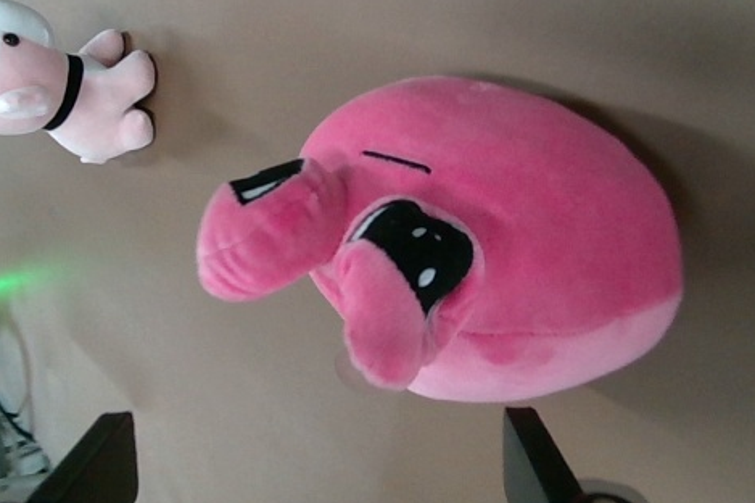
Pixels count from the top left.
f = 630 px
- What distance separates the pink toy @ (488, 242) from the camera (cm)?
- The depth is 21.4cm.
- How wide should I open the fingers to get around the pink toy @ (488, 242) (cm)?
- Somewhere near 16.7cm.
